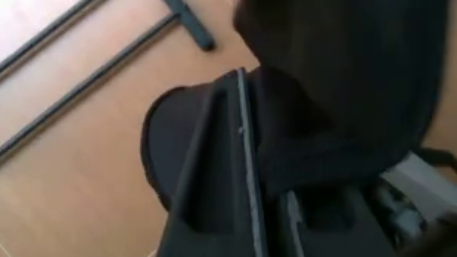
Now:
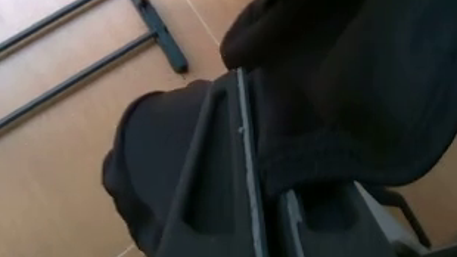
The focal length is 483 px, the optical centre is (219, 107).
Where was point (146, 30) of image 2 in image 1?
[168, 11]
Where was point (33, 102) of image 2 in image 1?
[65, 98]
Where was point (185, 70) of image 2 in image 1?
[211, 47]
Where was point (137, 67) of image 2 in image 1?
[163, 50]
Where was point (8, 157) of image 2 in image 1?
[48, 154]
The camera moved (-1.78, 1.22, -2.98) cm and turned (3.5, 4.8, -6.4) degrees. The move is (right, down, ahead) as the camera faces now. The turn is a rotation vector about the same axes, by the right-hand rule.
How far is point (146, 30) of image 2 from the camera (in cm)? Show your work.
Same point in image 1: (168, 11)
Lens distortion: small
Without the rotation = (168, 11) rotated by (-3.5, -4.8, 6.4) degrees = (137, 33)
Parallax in x = 137 − 146 = -9 px, too small to triangulate
Estimated depth ≈ 126.3 cm
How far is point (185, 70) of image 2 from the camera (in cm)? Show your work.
Same point in image 1: (211, 47)
Lens distortion: small
Without the rotation = (211, 47) rotated by (-3.5, -4.8, 6.4) degrees = (176, 74)
Parallax in x = 176 − 185 = -9 px, too small to triangulate
Estimated depth ≈ 127.5 cm
